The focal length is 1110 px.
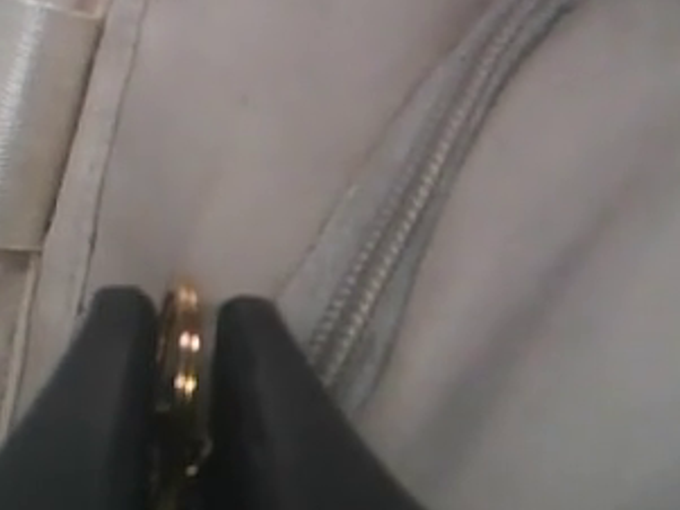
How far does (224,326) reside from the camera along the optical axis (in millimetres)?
113

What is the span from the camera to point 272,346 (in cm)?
10.9

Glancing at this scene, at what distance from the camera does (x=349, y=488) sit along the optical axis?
0.288 ft

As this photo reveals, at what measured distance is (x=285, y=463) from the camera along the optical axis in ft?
0.290

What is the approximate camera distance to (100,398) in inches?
3.72

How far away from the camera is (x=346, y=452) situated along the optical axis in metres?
0.092

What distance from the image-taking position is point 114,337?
10.6 cm
